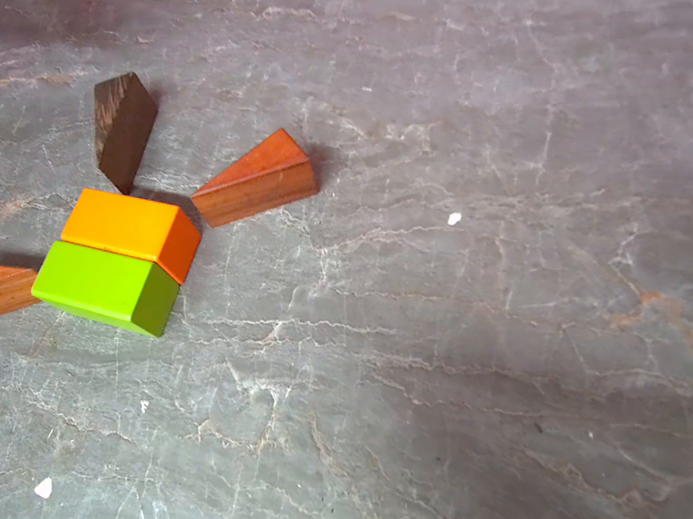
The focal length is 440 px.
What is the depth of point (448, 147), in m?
0.243
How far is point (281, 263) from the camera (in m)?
0.235
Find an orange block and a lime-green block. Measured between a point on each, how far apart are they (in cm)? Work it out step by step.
Orange block: at (127, 226), depth: about 22.2 cm
Lime-green block: at (104, 286), depth: about 21.3 cm
Difference in the image plane: about 3.0 cm
Depth difference = 22.2 - 21.3 = 0.9 cm
Total distance = sqrt(difference in the image plane^2 + depth difference^2) = sqrt(3.0^2 + 0.9^2) = 3.1 cm
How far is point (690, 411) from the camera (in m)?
0.181
